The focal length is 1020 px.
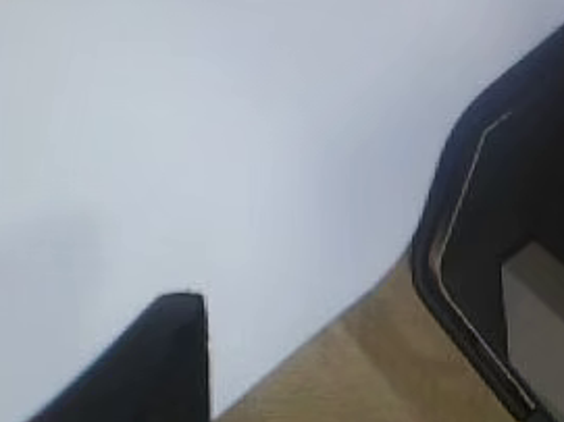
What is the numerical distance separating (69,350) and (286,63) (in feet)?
0.361

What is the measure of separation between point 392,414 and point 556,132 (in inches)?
15.55

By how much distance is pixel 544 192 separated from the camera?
872 millimetres

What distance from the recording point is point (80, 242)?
324mm

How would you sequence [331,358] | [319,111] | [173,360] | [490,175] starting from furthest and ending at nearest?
[331,358]
[490,175]
[319,111]
[173,360]

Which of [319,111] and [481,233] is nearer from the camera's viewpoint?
[319,111]

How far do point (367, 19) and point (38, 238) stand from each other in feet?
0.395

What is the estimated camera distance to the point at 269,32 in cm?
31.1

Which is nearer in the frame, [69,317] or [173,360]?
[173,360]

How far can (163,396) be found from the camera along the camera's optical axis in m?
0.103

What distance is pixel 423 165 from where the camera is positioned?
1.033 ft

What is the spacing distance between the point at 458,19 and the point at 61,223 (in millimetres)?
137

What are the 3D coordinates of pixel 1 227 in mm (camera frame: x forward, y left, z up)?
(325, 85, -4)

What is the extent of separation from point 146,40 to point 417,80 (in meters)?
0.084

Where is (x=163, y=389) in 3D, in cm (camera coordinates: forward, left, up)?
(10.3, 1.1, -1.7)

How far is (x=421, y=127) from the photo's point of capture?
31.3cm

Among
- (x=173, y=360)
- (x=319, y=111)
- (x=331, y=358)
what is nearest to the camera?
(x=173, y=360)

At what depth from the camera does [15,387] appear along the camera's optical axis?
33.1 cm

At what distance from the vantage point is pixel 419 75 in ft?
1.020

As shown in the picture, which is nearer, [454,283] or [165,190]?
[165,190]

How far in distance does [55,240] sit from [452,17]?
0.139 metres

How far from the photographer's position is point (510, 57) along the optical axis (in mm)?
309

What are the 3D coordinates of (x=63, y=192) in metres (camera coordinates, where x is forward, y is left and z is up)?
(0.322, 0.066, 0.006)
